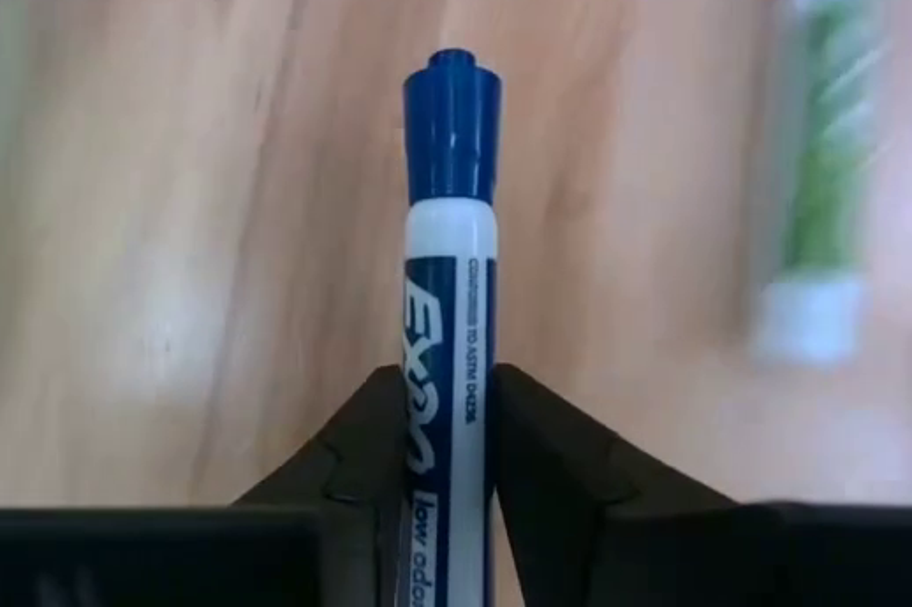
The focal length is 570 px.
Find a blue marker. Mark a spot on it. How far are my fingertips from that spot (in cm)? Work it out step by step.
Where the fingertips would meet: pixel (451, 395), depth: about 11.0 cm
Blue marker: pixel (451, 94), depth: about 8.9 cm
Ahead = object depth - fingertip depth = 8.9 - 11.0 = -2.1 cm
Right of the fingertips: about -0.2 cm
Down from the fingertips: about -5.1 cm
Distance = sqrt(ahead^2 + right^2 + down^2) = sqrt((-2.1)^2 + (-0.2)^2 + (-5.1)^2) = 5.5 cm
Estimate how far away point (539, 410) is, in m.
0.084
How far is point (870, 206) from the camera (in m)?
0.139
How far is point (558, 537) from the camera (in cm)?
6.9
